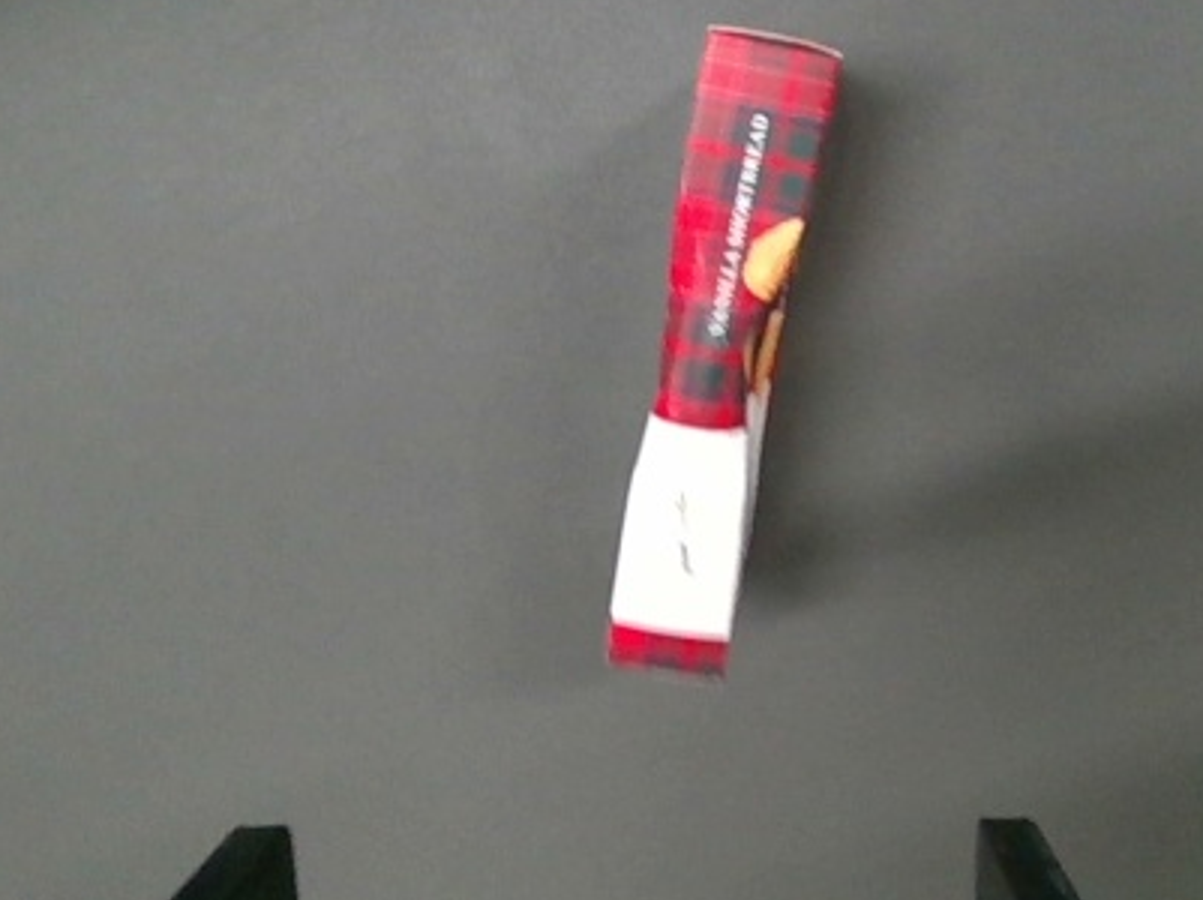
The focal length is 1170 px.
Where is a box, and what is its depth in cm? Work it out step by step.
Pixel: (727, 352)
Edge pixels: (653, 668), (777, 38)
Apparent size = √((777 − 653)² + (668 − 38)²) = 642 px
Physical size ≈ 20.1 cm
Distance = focal length × physical size ÷ apparent size = 1170 × 20.1 ÷ 642 = 36.6 cm
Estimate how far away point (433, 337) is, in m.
0.466
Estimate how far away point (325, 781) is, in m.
0.515
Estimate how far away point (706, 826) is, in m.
0.511
